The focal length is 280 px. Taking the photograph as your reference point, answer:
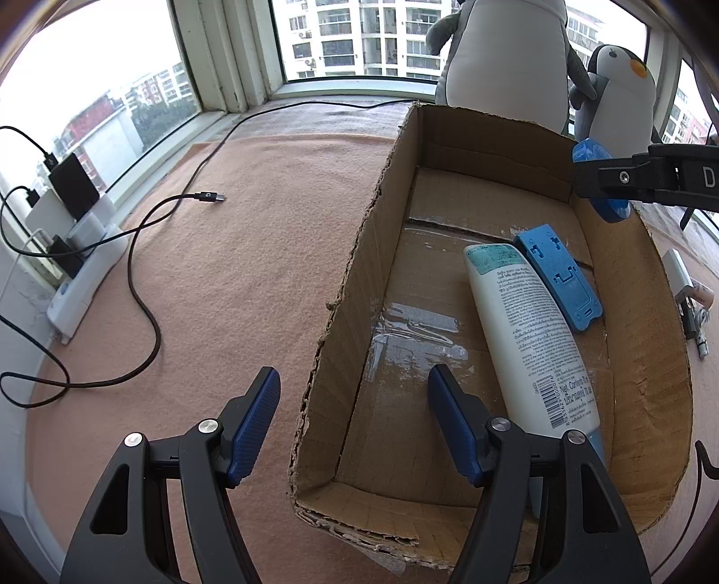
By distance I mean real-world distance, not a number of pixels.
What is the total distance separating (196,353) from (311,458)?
0.11m

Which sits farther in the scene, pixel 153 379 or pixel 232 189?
pixel 232 189

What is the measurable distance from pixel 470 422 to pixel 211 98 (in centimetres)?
54.4

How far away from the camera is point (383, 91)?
34.4 cm

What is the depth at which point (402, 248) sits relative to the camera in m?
0.17

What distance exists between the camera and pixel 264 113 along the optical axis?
357 millimetres

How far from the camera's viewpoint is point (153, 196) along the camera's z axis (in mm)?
256

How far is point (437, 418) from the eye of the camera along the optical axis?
0.11m

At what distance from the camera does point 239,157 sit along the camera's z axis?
0.885 feet

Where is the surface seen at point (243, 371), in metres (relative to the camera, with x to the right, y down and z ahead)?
(-0.060, 0.039, 0.140)

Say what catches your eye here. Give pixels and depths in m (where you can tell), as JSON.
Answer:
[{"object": "flat blue plastic stand", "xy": [557, 276], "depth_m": 0.142}, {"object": "disc", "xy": [593, 155]}, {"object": "white bottle", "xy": [530, 328], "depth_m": 0.103}, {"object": "black cable", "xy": [148, 221]}, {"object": "power strip", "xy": [86, 279]}]

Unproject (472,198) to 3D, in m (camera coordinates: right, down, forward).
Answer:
(0.092, -0.078, 0.192)

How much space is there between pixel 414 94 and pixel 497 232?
31.2 centimetres

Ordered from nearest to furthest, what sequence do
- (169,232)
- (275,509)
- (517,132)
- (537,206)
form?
(275,509)
(517,132)
(537,206)
(169,232)

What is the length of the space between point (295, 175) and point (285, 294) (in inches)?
5.15

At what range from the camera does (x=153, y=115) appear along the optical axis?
0.864 feet

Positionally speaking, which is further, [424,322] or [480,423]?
[424,322]

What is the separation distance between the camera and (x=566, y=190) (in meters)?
0.18
